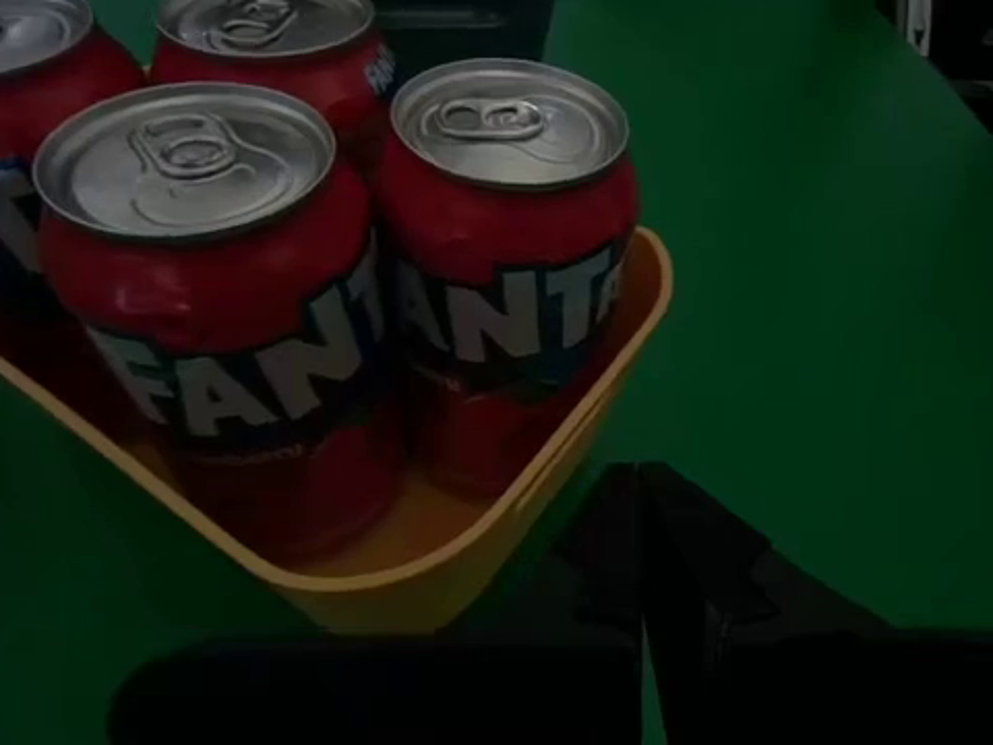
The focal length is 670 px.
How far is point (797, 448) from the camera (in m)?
0.263
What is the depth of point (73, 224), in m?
0.117
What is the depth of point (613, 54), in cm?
46.6
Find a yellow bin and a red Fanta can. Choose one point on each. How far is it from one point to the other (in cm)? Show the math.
Yellow bin: at (408, 576), depth ≈ 13.0 cm
Red Fanta can: at (205, 234), depth ≈ 11.8 cm
Offset in the image plane ≈ 7.2 cm
Depth offset = 13.0 - 11.8 = 1.2 cm
Straight-line distance = √(offset in the image plane² + depth offset²) = √(7.2² + 1.2²) = 7.3 cm
